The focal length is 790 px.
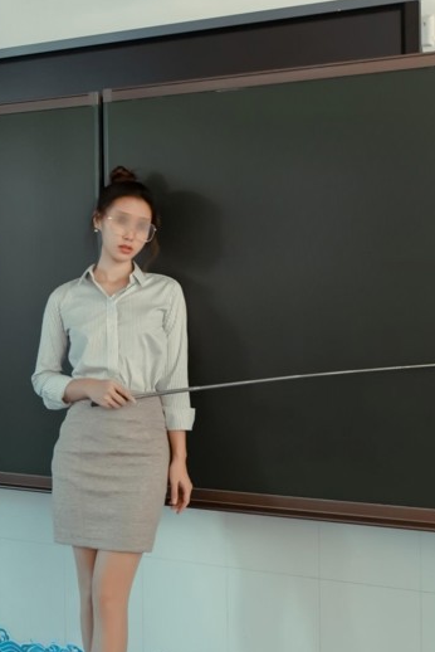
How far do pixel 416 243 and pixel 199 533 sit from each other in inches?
48.1

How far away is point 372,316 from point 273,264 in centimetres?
30

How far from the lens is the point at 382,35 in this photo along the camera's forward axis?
222 cm

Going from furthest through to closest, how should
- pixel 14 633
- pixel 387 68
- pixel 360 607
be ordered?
pixel 14 633, pixel 360 607, pixel 387 68

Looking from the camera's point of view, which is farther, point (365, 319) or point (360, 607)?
point (360, 607)

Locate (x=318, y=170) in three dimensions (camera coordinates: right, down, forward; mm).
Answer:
(269, -413, 2067)

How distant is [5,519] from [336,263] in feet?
5.37

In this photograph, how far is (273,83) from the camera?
2110 mm

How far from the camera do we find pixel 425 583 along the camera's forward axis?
231 cm

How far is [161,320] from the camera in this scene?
2.15 meters

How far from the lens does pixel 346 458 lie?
6.78 feet

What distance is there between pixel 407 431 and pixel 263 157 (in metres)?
0.82

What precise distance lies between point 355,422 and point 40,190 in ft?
3.86

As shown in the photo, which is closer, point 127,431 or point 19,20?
point 127,431

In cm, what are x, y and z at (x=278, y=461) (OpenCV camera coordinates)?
(17, 36, 215)

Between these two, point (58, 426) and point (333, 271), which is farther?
point (58, 426)

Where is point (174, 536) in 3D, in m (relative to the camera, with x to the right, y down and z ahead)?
(-0.14, 0.69, 2.65)

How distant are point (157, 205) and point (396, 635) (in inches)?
56.6

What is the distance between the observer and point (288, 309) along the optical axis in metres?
2.11

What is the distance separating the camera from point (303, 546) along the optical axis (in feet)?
8.08

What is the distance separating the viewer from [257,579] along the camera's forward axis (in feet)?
8.32

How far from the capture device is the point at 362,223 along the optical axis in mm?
2023

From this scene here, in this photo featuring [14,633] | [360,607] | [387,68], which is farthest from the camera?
[14,633]
